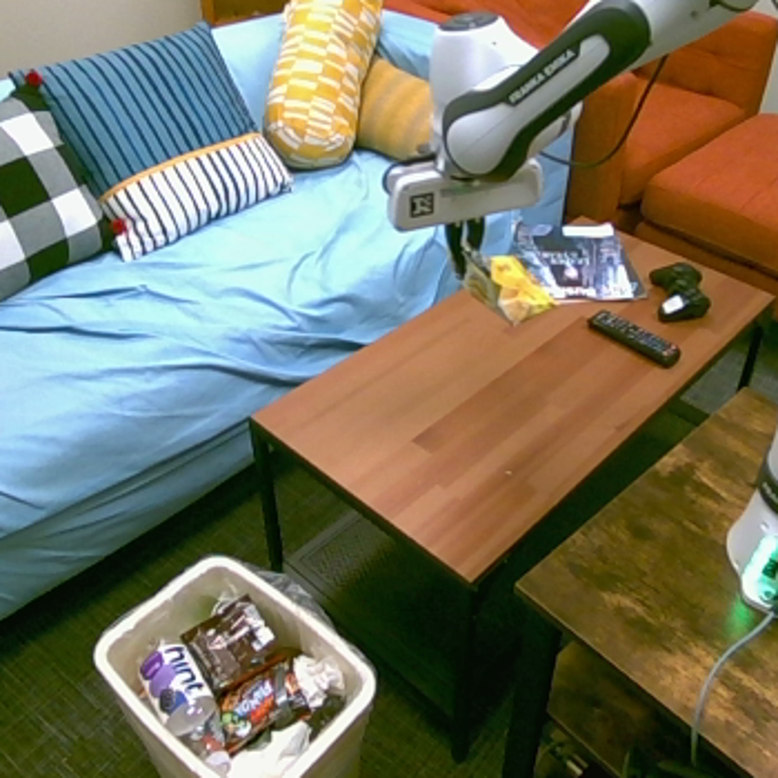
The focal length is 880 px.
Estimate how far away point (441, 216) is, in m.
1.107
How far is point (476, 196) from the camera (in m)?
1.107
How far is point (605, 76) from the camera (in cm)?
80.7
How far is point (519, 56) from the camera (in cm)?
95.5
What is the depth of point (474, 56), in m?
0.963
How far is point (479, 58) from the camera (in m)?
0.964
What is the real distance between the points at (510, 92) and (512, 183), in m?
0.264
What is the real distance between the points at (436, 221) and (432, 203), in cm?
2.8
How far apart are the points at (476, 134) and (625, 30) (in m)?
0.182
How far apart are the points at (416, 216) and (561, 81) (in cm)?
31.8
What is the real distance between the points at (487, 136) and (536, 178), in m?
0.241
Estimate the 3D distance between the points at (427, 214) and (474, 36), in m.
0.233
